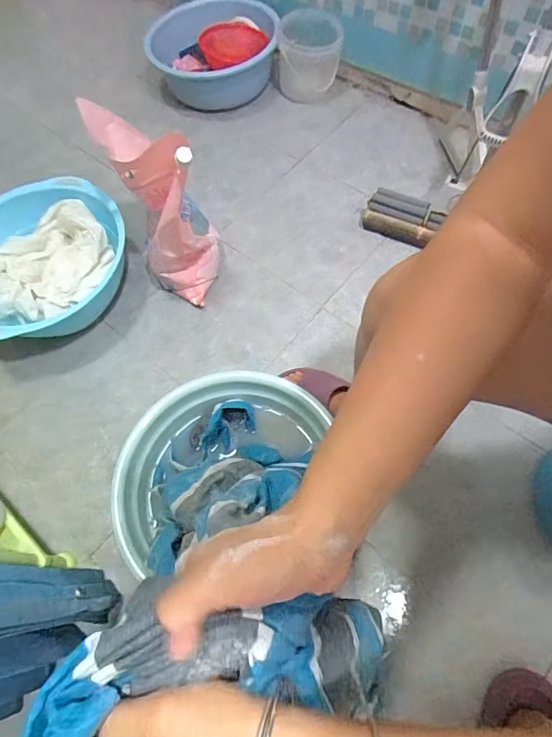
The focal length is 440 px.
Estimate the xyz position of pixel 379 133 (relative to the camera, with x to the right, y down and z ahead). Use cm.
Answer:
(26.2, -59.0, 110.3)

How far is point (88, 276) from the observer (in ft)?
2.814

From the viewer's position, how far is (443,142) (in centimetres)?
105.0

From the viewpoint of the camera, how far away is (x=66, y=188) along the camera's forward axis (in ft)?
2.998

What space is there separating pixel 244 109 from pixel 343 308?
2.366 feet

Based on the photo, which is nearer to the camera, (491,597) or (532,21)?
(491,597)

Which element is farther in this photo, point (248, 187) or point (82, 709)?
point (248, 187)

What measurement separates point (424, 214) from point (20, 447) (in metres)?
0.891

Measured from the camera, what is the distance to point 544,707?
54.3 cm

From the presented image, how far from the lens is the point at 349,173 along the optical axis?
105.9 cm

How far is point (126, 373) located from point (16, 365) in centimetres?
24.1

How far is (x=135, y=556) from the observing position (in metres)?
0.582

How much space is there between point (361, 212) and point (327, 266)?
16.7 cm

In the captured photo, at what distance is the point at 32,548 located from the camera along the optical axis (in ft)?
2.066

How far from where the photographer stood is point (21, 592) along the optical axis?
1.544 feet

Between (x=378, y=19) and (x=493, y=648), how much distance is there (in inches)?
51.59

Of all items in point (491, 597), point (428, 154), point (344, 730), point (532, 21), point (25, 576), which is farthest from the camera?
point (428, 154)

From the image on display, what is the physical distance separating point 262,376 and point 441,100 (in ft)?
2.955

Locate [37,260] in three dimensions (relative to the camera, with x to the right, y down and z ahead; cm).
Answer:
(-48.4, -21.9, 89.1)

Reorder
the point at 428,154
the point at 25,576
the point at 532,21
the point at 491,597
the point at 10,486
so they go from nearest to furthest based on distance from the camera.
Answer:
the point at 25,576, the point at 491,597, the point at 10,486, the point at 532,21, the point at 428,154

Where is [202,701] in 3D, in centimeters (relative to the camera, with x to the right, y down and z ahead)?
(-3.7, 16.8, 22.1)

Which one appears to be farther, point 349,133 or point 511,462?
point 349,133

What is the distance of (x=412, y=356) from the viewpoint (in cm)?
24.6
